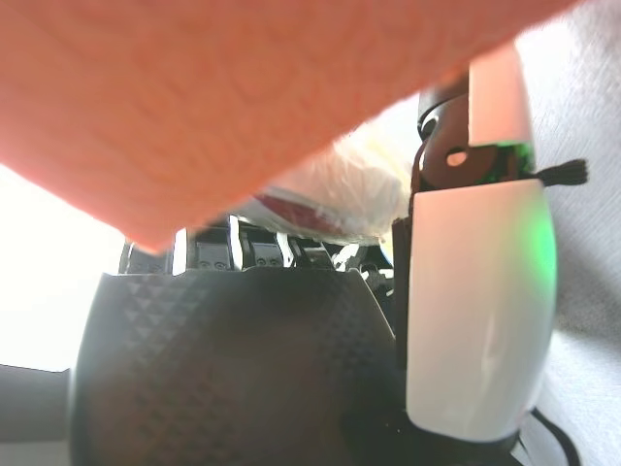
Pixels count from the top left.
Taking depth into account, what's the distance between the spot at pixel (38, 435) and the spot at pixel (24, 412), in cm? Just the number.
10.4
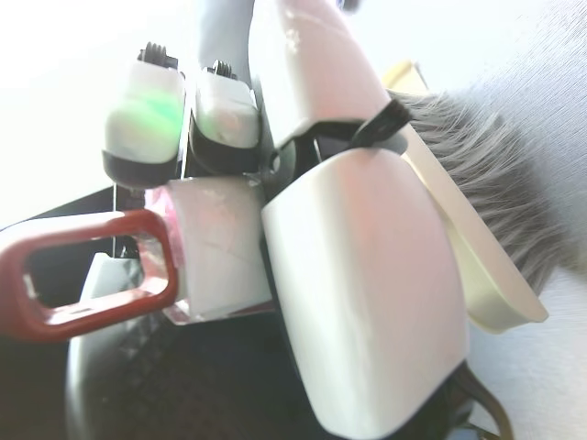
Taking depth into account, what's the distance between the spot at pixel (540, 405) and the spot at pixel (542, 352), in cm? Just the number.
7.0
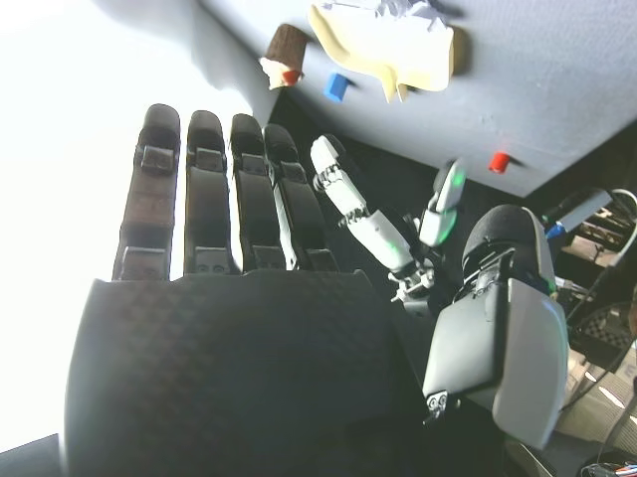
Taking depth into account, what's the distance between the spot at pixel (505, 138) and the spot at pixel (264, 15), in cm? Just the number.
42.4
